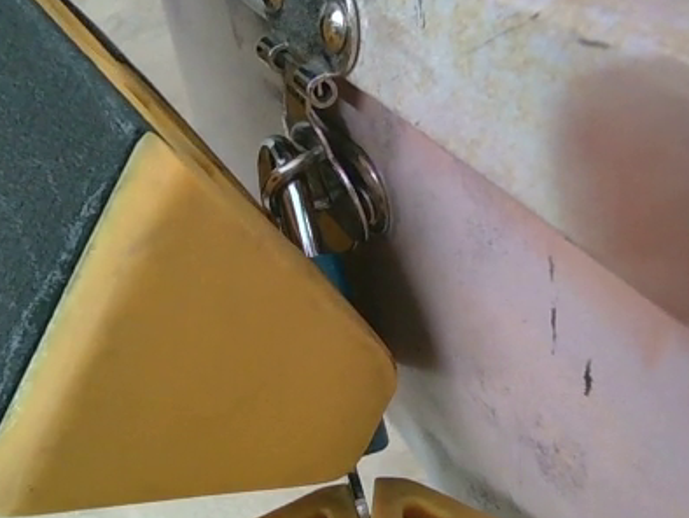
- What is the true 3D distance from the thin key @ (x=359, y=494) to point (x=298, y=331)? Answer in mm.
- ~27 millimetres
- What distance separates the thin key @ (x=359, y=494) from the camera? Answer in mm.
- ~87 millimetres
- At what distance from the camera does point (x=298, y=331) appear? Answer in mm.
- ~73 millimetres
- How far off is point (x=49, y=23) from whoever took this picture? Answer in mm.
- ~64 millimetres
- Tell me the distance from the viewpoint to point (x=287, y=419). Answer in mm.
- ~75 millimetres
